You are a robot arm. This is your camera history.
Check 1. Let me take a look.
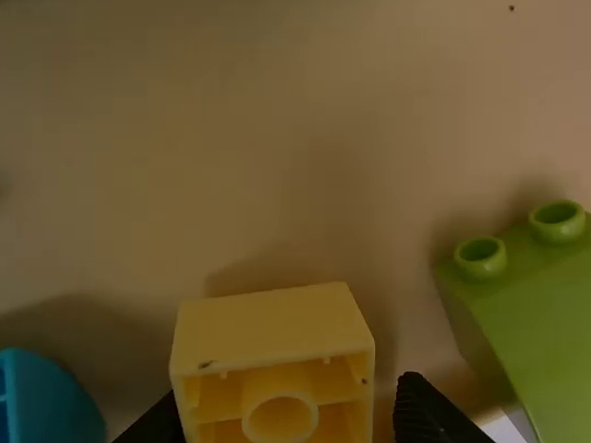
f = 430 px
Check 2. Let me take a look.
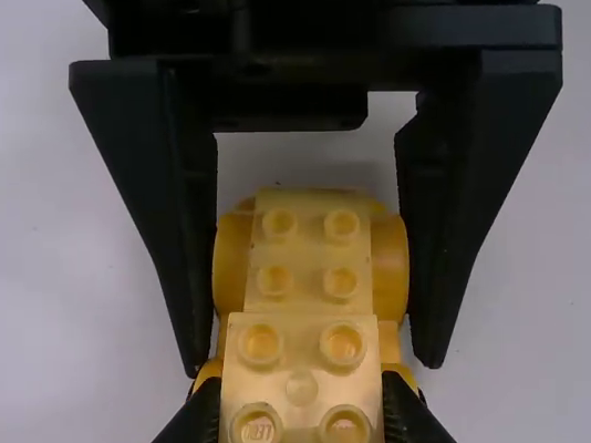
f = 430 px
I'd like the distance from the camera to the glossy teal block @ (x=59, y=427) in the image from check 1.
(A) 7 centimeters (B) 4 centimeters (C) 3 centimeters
A
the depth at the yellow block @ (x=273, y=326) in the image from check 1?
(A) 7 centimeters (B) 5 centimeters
A
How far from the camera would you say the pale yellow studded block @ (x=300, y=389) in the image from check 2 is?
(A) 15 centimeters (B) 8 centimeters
B
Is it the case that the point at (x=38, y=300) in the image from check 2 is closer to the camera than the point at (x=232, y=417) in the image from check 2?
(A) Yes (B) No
B
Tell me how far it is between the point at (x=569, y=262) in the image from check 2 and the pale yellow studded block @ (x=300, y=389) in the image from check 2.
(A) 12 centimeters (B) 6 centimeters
A
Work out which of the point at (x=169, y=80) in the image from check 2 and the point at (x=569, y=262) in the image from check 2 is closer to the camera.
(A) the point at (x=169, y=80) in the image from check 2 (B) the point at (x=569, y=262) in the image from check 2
A
